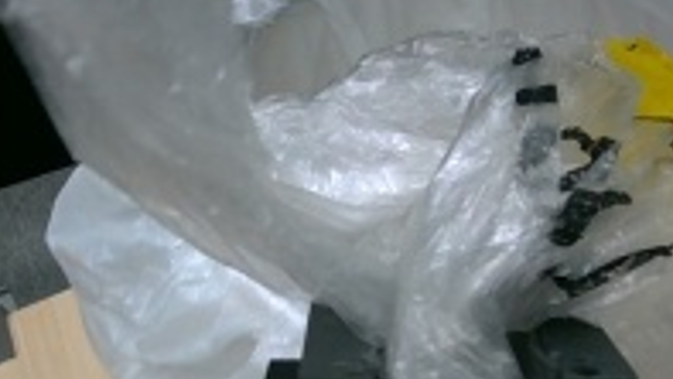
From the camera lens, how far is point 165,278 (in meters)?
0.188

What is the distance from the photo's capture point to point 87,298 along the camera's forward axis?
235 mm

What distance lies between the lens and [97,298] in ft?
0.744

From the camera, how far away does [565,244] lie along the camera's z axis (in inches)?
3.40

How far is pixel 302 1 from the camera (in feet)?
0.867

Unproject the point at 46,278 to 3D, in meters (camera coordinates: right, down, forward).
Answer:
(-0.533, 0.165, 1.381)

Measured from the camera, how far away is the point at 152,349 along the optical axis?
195 millimetres

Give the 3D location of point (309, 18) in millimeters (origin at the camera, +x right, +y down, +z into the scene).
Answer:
(-9, -60, 271)

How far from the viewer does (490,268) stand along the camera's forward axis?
0.275 feet

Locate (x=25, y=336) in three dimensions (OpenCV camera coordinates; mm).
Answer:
(-197, 94, 472)

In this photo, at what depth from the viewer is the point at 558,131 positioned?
90mm

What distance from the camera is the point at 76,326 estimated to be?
0.472 meters
